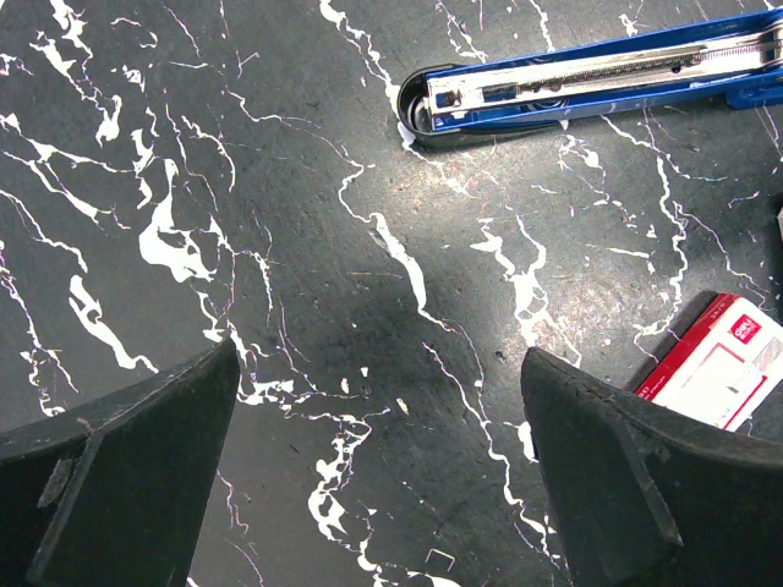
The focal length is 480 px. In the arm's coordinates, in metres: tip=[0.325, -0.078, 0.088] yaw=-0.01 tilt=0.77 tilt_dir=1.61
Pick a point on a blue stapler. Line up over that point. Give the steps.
Blue stapler: pixel (729, 58)
Spot straight below the gripper: (386, 321)
Offset right in the image ≈ 0.131 m
Offset up in the image ≈ 0.107 m
Image right, in the arm's axes = (cos(yaw), sin(yaw)) = (cos(-0.01), sin(-0.01)) = (1.000, -0.010)
Image up, in the arm's axes = (-sin(yaw), cos(yaw)) = (0.010, 1.000)
Move = offset right * image right + offset up * image up = 0.131 * (1.000, -0.010) + 0.107 * (0.010, 1.000) = (0.132, 0.106) m
Target = tip + move = (0.325, -0.078) + (0.132, 0.106) = (0.457, 0.028) m
Distance to move = sqrt(0.132^2 + 0.106^2) = 0.169 m
Lined up to begin with (within 0.02 m)? 0.169 >= 0.02, so no
